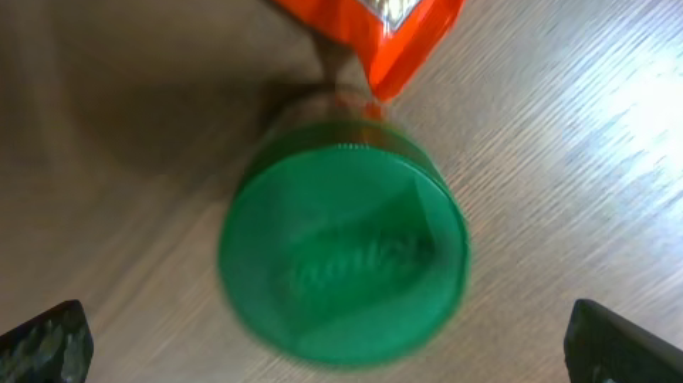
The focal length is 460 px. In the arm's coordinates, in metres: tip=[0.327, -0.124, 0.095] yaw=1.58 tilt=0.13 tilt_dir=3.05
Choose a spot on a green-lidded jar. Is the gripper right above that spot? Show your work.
Green-lidded jar: at (342, 251)
Spot straight below the gripper: (329, 264)
Offset right in the picture ≈ 0.003 m
Offset up in the picture ≈ 0.004 m
Picture right, in the arm's axes = (cos(yaw), sin(yaw)) = (cos(1.58), sin(1.58)) = (-0.009, 1.000)
Picture up, in the arm's axes = (-sin(yaw), cos(yaw)) = (-1.000, -0.009)
Move = offset right * picture right + offset up * picture up = 0.003 * (-0.009, 1.000) + 0.004 * (-1.000, -0.009) = (-0.004, 0.003) m
Goal = tip + move = (0.327, -0.124) + (-0.004, 0.003) = (0.323, -0.121) m
Distance to move = sqrt((-0.004)^2 + 0.003^2) = 0.005 m
Lined up (within 0.02 m)? 0.005 < 0.02, so yes
